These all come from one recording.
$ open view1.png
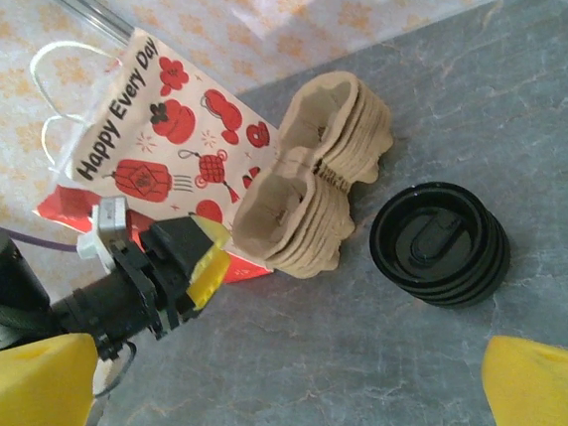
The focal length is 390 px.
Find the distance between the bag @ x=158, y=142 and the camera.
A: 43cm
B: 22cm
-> A
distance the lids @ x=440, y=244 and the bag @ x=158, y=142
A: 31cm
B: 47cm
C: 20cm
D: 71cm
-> A
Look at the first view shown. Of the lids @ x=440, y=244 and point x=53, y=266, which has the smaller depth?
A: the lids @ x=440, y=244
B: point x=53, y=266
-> A
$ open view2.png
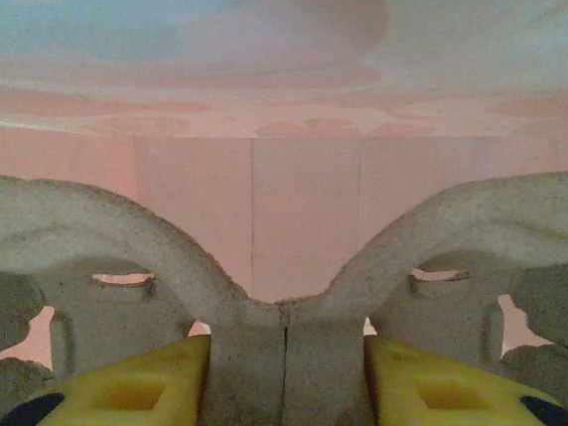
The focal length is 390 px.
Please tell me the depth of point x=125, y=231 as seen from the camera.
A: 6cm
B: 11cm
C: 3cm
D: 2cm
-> A
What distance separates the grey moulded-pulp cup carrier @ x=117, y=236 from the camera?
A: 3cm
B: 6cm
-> B
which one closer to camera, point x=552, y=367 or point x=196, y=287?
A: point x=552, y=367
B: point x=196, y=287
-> B
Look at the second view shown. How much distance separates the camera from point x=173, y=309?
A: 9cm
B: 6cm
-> A
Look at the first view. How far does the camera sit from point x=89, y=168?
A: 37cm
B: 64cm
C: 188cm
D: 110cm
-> A
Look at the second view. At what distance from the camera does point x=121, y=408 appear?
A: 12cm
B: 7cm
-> B
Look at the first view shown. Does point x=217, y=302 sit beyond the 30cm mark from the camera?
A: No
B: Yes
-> B
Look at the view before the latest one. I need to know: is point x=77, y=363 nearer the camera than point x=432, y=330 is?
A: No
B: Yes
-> B
